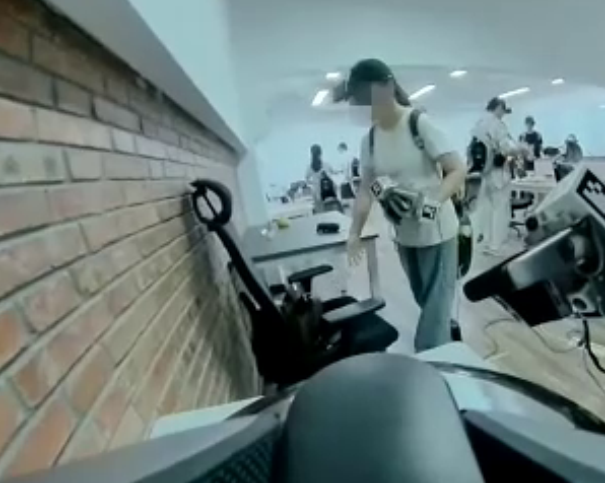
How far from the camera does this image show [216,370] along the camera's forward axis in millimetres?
949

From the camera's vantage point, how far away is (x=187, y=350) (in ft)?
2.554

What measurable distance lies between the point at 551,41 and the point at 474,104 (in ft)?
5.327

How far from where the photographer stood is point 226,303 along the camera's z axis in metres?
1.347

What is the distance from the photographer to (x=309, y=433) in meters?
0.095

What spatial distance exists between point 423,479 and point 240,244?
939mm

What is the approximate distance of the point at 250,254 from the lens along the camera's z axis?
177.7cm

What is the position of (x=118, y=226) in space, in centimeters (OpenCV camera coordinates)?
(-36.5, -3.3, 58.9)

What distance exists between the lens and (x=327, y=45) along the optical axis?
2.722 m

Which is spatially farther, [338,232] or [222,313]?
[338,232]

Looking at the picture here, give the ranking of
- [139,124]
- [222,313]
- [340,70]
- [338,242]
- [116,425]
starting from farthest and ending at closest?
[340,70] > [338,242] > [222,313] > [139,124] > [116,425]

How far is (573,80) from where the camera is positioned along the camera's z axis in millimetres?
2915

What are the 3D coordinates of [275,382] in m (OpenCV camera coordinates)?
(-0.125, 0.564, 1.173)

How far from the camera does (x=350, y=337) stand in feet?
3.814

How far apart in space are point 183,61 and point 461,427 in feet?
2.982

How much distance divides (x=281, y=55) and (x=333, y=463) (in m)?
3.224

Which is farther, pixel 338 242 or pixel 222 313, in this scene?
pixel 338 242

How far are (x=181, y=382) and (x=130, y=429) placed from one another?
251 millimetres

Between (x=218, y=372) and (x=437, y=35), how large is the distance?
3.537 meters

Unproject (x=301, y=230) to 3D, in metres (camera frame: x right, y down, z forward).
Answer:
(-0.009, -0.079, 2.175)

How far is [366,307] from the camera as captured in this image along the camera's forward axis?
3.757 ft

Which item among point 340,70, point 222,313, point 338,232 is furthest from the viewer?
point 340,70

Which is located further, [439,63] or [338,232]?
[439,63]
